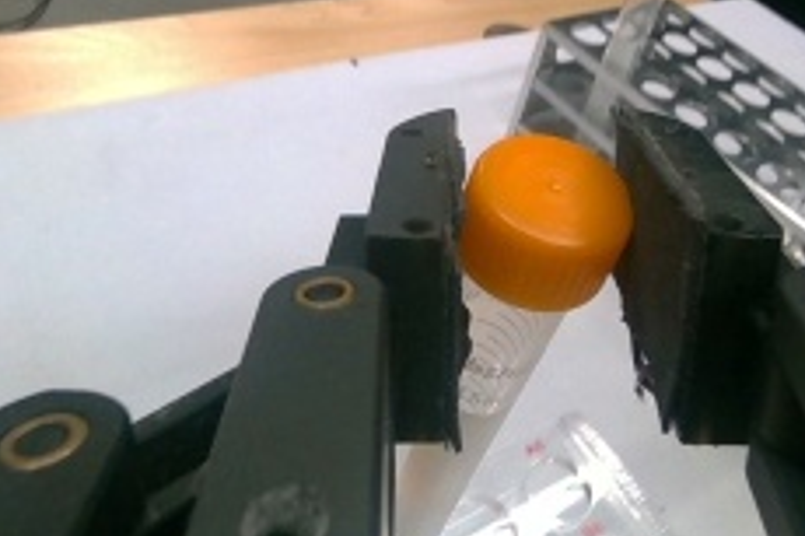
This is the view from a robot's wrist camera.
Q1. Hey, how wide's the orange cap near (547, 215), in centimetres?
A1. 2.1 centimetres

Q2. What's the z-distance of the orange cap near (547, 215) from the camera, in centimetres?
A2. 9.8 centimetres

